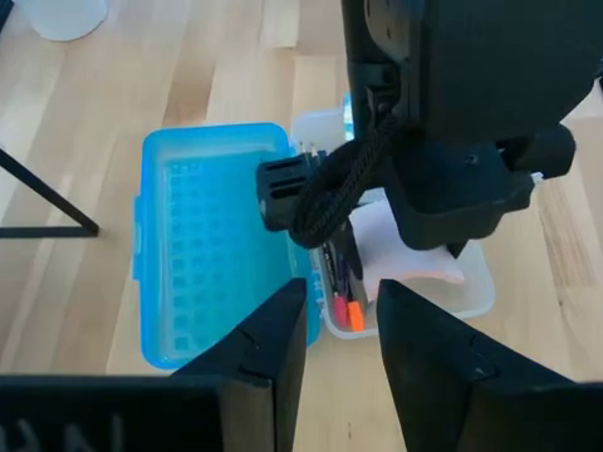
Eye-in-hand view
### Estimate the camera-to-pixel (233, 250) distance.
Roughly 36.4 cm.

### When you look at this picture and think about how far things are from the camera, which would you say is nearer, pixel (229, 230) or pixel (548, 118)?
Pixel (548, 118).

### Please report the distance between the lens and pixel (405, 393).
Roughly 8.3 cm.

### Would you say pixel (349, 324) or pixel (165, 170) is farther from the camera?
Pixel (165, 170).

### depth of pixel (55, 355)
Roughly 34.3 cm.

